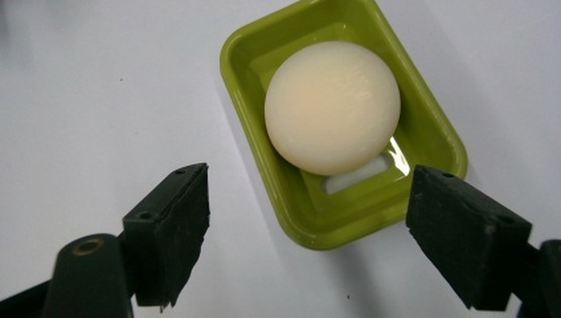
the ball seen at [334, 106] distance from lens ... 0.135 metres
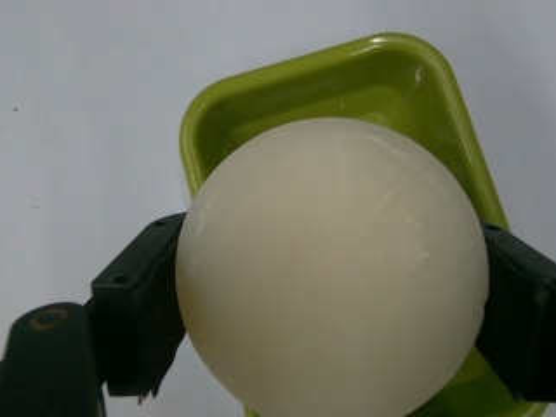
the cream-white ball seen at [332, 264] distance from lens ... 0.072 metres
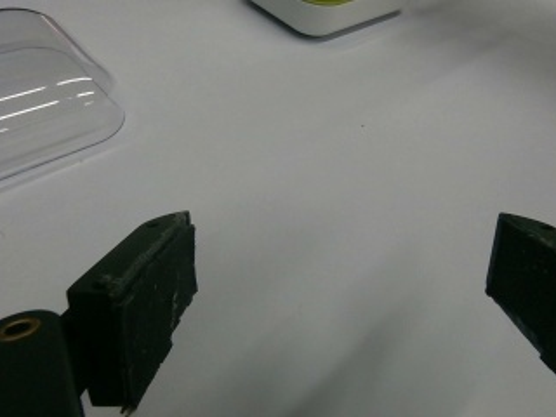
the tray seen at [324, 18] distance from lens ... 0.263 metres
